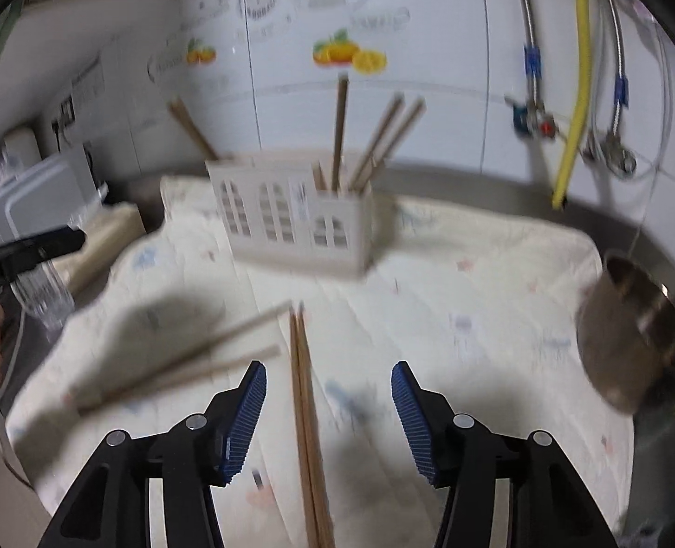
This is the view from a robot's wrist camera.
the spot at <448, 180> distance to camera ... 34.5 cm
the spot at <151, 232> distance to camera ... 52.5 cm
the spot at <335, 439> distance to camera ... 18.6 cm
